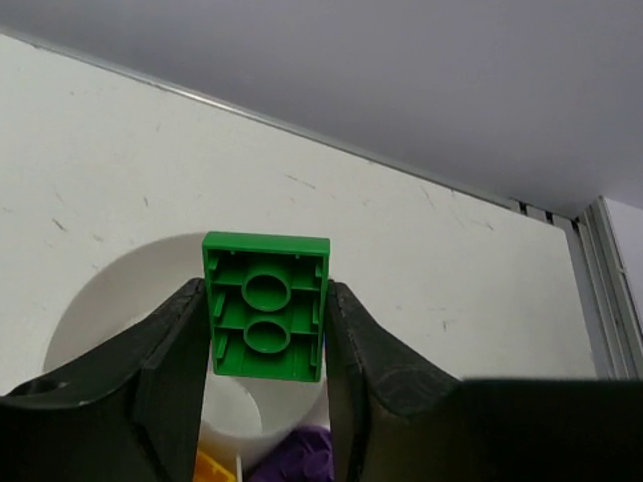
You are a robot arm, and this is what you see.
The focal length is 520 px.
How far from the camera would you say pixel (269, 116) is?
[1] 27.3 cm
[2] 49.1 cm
[2]
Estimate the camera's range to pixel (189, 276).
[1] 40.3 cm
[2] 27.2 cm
[2]
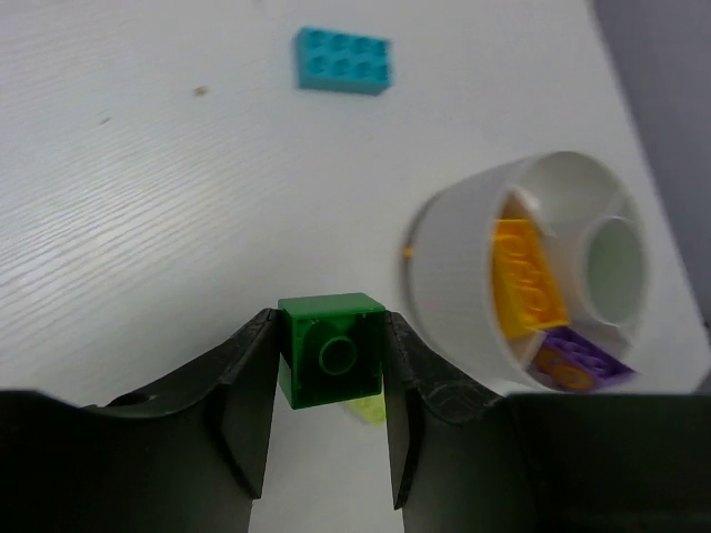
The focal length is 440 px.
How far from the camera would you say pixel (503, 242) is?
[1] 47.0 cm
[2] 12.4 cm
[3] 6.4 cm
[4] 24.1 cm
[4]
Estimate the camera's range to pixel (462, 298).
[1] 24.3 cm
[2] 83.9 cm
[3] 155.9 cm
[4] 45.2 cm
[1]
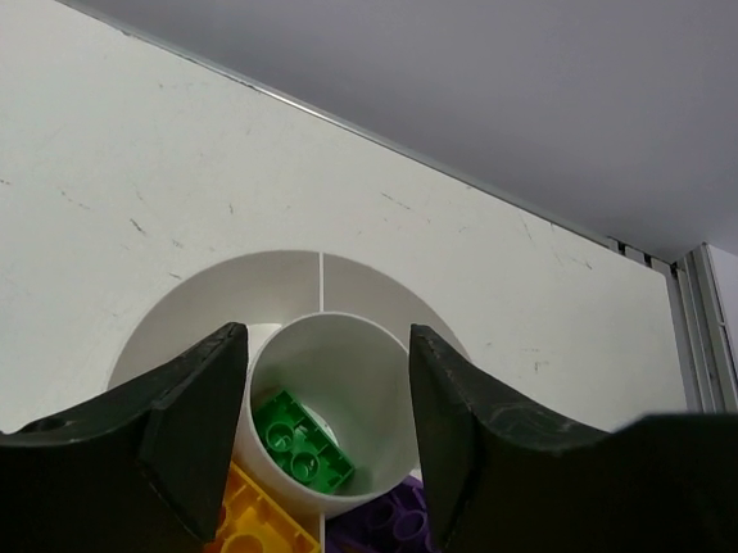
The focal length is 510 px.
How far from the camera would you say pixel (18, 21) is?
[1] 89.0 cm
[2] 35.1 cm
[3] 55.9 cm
[2]
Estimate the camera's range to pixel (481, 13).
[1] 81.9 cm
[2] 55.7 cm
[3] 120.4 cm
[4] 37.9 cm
[4]
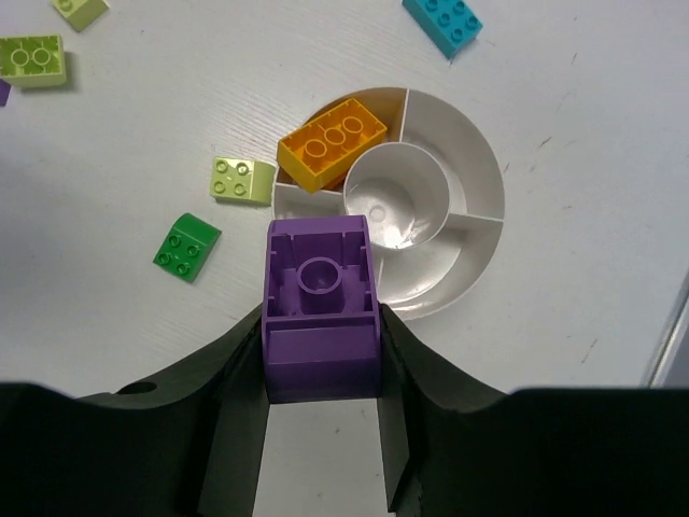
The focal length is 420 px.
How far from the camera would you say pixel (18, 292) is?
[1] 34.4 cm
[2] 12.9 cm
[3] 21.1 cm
[1]
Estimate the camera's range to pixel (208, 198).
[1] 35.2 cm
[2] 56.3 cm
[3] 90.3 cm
[1]
